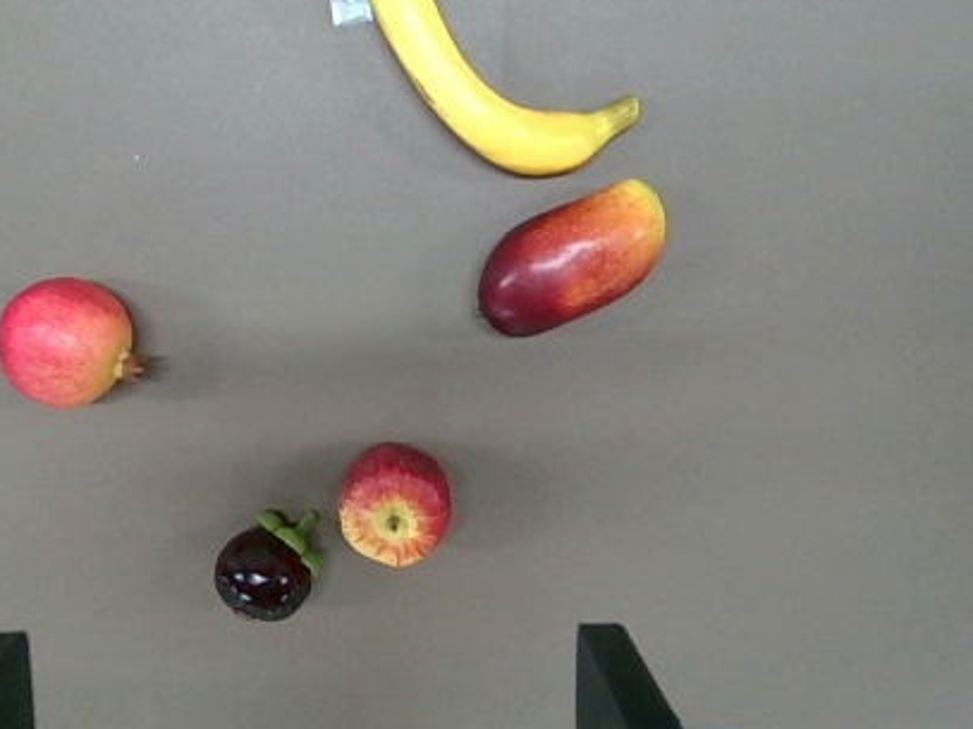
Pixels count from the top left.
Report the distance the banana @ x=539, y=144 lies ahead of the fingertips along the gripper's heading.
The banana @ x=539, y=144: 375 millimetres.

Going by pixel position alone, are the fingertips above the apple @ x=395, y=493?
No.

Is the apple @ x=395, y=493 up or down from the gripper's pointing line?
Move down.

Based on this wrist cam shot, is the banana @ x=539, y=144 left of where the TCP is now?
no

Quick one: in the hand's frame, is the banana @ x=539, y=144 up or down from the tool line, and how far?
It's 118 millimetres up in the gripper's frame.

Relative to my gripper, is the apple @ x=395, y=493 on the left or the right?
Right, that's it.

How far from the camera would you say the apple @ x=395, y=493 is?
Maybe 545 millimetres.

